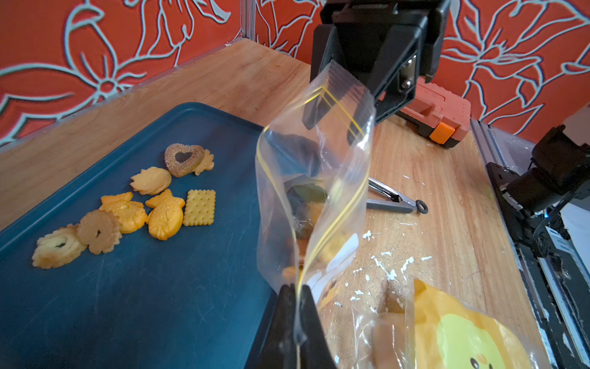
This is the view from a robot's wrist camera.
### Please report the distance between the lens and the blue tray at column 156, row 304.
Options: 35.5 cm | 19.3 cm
19.3 cm

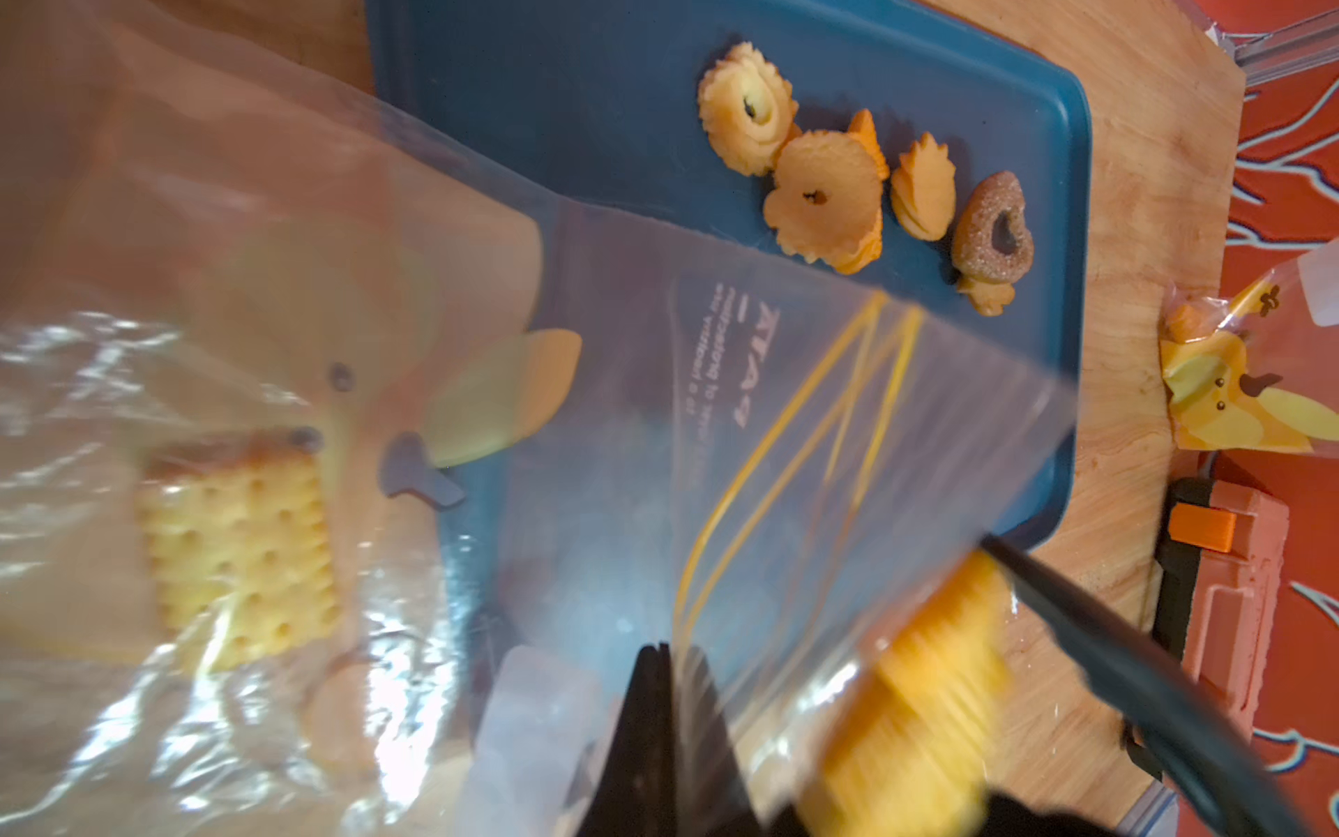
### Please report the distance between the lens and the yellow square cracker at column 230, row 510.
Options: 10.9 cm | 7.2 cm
10.9 cm

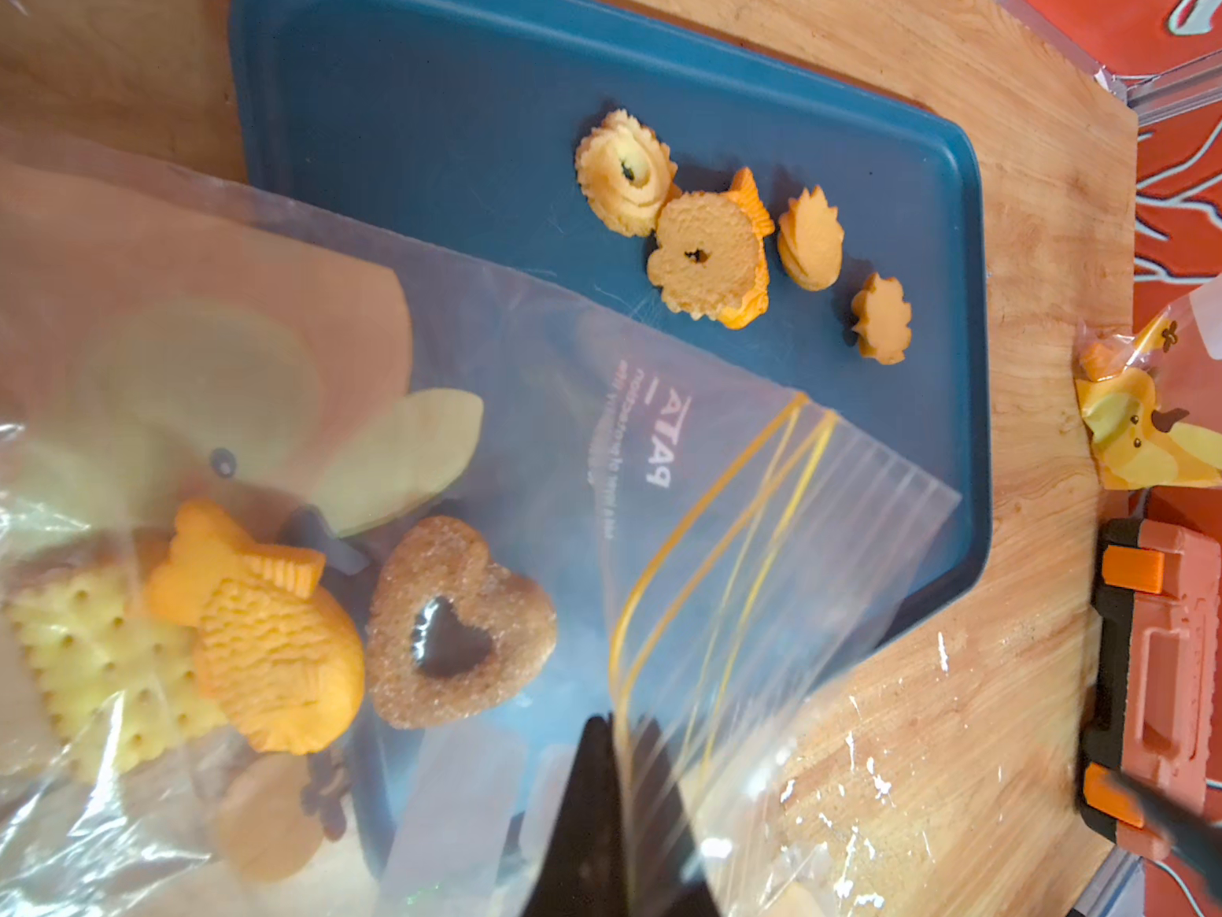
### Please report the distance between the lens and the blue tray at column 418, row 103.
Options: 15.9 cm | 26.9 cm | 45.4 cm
15.9 cm

